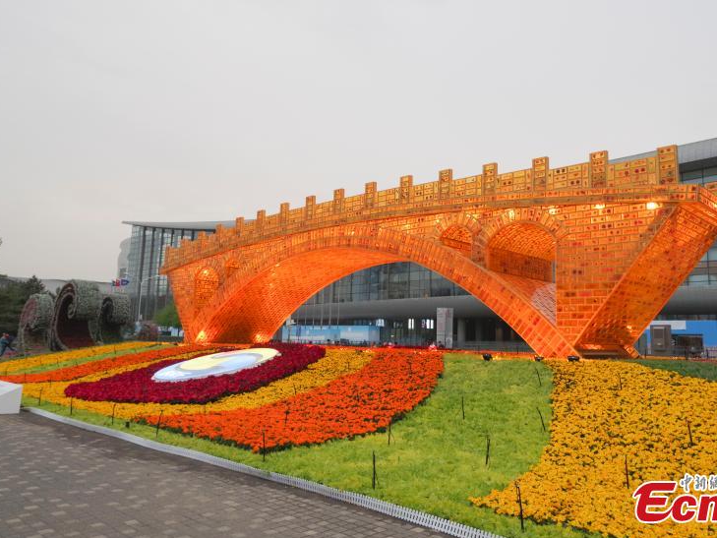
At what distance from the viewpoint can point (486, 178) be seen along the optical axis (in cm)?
2002

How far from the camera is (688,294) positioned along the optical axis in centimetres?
3980

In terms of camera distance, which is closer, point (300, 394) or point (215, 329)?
point (300, 394)

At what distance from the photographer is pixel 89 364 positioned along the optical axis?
90.0ft

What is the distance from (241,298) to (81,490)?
23473 millimetres

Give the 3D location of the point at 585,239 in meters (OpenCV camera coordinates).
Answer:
(7.52, -0.98, 17.20)

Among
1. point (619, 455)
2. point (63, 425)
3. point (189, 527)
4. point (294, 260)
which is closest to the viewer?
point (189, 527)

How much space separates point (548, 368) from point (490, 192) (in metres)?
7.40

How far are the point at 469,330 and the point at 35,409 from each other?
4723 centimetres

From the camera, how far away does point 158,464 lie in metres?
10.3

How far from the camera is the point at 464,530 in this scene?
6692mm

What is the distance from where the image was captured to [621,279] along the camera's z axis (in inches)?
644

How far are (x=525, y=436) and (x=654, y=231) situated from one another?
29.2ft

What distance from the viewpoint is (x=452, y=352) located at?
20.9 metres

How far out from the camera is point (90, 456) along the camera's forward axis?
1095 centimetres

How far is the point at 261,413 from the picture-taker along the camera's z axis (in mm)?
14167

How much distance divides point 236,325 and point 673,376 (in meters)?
26.5

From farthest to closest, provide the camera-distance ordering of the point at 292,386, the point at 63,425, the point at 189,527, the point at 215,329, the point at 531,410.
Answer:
the point at 215,329 > the point at 292,386 > the point at 63,425 > the point at 531,410 > the point at 189,527

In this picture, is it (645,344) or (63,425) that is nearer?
(63,425)

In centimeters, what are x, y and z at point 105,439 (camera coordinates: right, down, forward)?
(-591, 399, 1286)

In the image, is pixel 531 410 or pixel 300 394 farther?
pixel 300 394

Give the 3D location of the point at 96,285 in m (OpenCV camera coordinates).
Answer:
(-17.46, 1.12, 36.69)

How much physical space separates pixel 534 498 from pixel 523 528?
0.93 metres
